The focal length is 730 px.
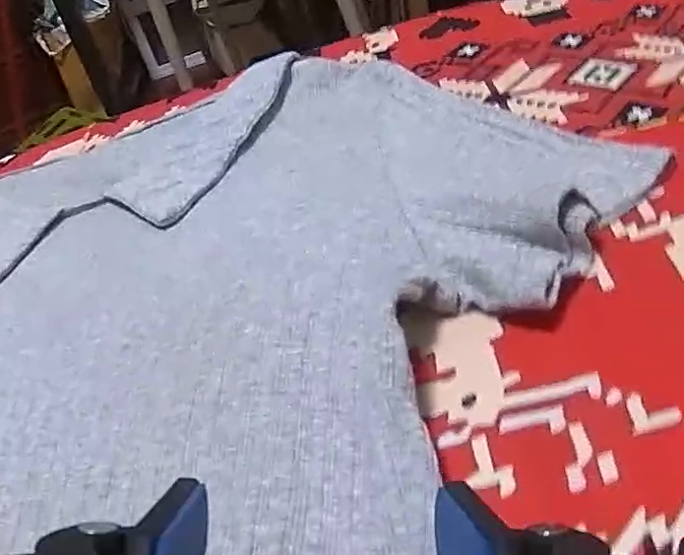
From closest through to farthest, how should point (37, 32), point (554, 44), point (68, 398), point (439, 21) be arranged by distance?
1. point (68, 398)
2. point (554, 44)
3. point (439, 21)
4. point (37, 32)

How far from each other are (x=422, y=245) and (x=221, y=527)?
14.6cm

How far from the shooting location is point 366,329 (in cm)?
28.5

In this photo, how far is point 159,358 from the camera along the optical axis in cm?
30.4

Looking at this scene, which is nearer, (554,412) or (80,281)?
(554,412)

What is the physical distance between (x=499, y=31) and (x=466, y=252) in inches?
9.48

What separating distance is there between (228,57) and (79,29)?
1.219 ft

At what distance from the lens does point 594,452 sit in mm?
220

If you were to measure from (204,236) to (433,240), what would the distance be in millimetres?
121

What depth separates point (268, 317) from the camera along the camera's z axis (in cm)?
30.6

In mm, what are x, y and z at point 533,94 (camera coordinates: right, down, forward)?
(108, -104, 396)

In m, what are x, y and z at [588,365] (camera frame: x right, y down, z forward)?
(0.087, 0.030, 0.246)

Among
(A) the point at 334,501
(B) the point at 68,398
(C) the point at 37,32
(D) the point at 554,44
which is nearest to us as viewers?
(A) the point at 334,501

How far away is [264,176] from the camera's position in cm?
39.2

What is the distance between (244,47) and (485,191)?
152.2 centimetres

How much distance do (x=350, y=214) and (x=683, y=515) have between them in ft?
0.678

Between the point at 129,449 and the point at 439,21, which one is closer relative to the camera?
the point at 129,449

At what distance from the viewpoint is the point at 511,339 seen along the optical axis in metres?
0.267

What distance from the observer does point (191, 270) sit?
0.346 m

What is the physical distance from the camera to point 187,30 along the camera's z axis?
74.74 inches

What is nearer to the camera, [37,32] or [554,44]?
[554,44]

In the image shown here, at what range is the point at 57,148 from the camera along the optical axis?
1.762 feet

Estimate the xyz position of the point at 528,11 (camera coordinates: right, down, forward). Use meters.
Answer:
(0.133, -0.190, 0.486)
